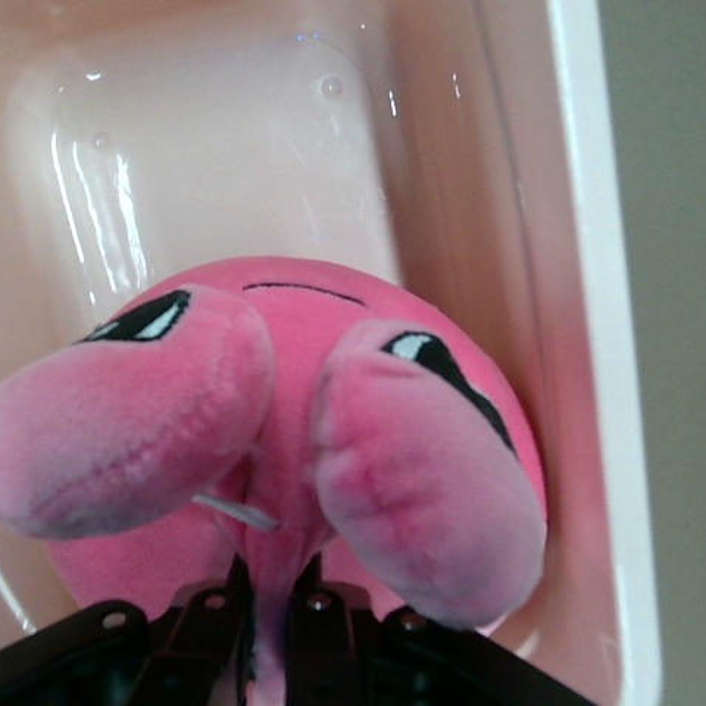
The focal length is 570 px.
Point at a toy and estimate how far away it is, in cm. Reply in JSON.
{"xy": [290, 441], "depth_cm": 11.9}
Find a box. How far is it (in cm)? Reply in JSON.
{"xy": [584, 294], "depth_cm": 15.5}
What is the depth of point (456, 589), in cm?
9.5
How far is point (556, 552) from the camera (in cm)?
20.2
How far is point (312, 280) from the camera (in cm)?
15.2
